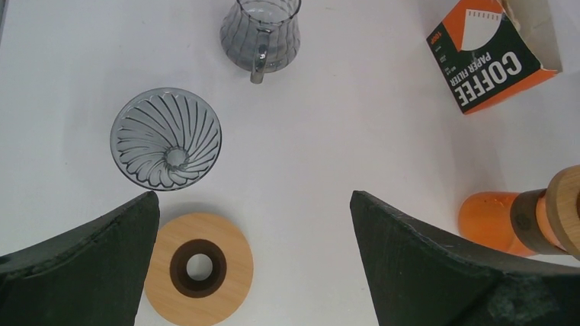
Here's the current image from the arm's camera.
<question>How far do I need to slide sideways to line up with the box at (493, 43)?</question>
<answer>Approximately 288 millimeters to the right.</answer>
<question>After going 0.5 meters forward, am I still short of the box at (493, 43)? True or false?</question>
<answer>False</answer>
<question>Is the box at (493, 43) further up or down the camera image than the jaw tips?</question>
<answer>The box at (493, 43) is further up in the camera image.</answer>
